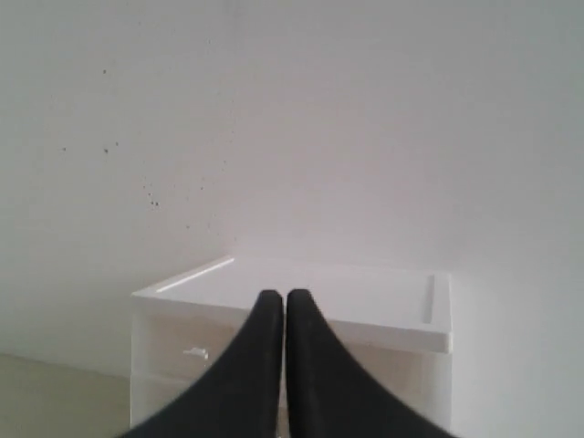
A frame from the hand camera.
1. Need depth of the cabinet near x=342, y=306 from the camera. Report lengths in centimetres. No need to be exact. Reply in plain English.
The cabinet near x=342, y=306 sits about 51 cm away.
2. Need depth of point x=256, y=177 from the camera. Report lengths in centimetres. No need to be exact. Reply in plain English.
Point x=256, y=177 sits about 74 cm away.
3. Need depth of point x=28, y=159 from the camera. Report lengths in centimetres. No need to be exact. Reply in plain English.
Point x=28, y=159 sits about 91 cm away.
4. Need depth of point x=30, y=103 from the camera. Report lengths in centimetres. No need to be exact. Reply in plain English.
Point x=30, y=103 sits about 89 cm away.
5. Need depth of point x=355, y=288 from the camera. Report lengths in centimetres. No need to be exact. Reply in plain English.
Point x=355, y=288 sits about 59 cm away.
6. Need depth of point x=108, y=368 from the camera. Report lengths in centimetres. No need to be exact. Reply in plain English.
Point x=108, y=368 sits about 88 cm away.
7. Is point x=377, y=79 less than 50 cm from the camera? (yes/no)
no
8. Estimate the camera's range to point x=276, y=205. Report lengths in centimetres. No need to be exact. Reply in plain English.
Close to 74 cm.
